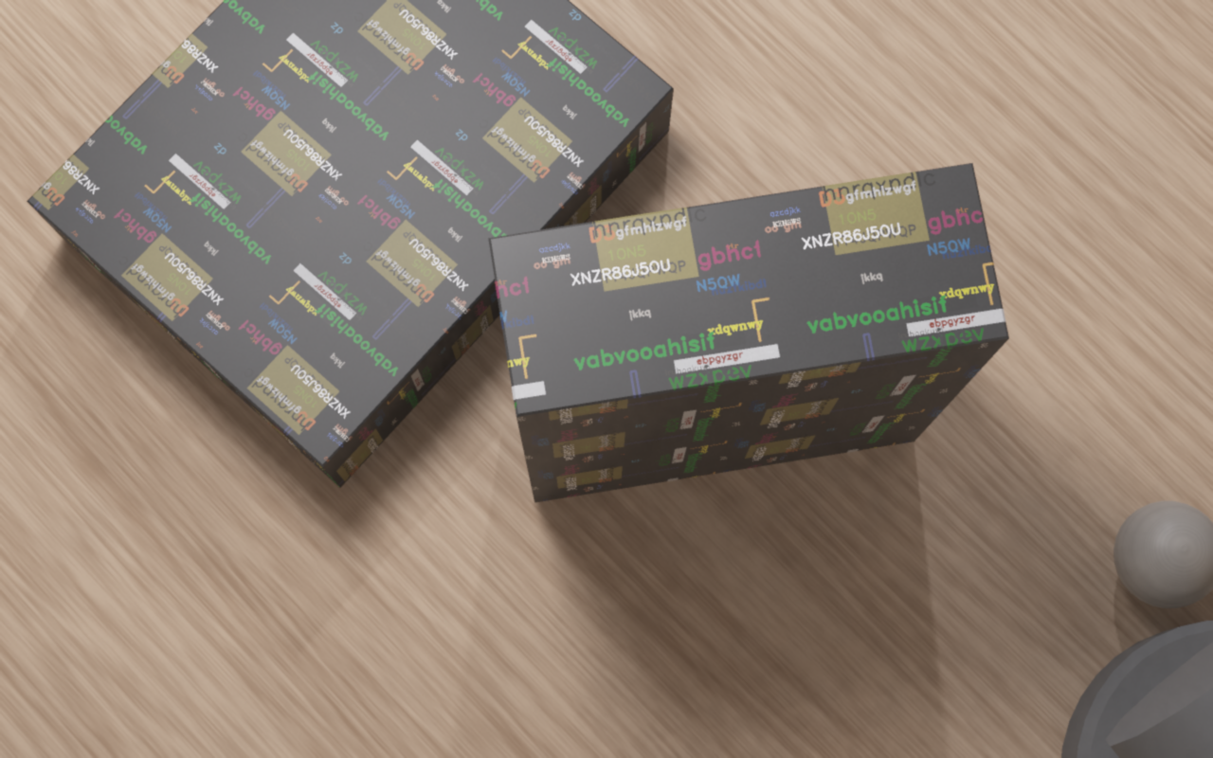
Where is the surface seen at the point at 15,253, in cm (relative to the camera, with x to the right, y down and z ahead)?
(-24.9, -5.3, 84.3)

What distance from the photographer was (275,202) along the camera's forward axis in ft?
2.594

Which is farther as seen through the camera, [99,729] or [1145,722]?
[99,729]

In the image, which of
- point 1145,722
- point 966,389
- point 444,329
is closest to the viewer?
point 1145,722

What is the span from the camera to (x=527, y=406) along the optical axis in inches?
24.88

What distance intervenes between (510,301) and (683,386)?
62 millimetres

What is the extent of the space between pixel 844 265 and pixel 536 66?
8.31 inches

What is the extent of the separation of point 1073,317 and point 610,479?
0.210 m

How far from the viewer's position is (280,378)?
776mm

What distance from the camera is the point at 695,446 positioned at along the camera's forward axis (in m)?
0.748

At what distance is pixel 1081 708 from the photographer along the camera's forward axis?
79.2cm

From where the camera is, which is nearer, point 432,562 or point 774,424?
point 774,424

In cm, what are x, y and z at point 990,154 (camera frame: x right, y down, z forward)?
(16.4, -9.6, 85.4)

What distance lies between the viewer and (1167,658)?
2.550 feet

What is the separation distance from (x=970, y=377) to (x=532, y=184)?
0.650 ft

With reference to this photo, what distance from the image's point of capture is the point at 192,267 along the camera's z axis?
78.5 cm

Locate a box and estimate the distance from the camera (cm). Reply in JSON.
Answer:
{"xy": [350, 191], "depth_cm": 79.2}

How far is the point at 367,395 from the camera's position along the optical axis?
0.775 meters
